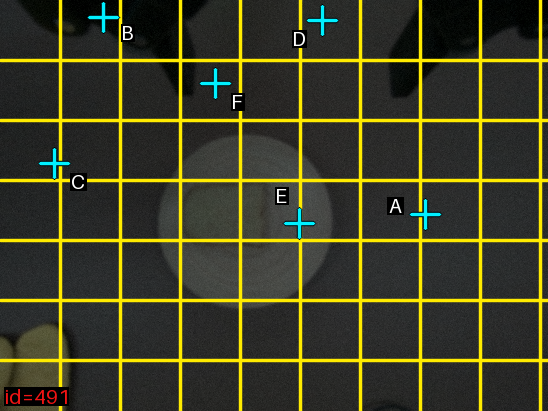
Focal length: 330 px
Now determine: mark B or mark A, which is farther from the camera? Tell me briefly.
It's mark A.
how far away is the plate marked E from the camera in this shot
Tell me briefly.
Roughly 59.8 cm from the viewpoint.
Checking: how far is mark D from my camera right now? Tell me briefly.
Somewhere near 67.1 cm.
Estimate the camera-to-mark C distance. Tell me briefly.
About 64.8 cm from the camera.
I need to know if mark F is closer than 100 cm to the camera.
yes
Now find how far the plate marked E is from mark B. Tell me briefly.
Around 51.6 cm.
